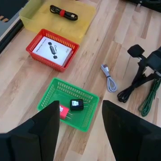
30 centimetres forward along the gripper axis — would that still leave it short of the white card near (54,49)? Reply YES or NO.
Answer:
YES
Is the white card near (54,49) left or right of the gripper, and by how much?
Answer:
From here, 65 millimetres to the left.
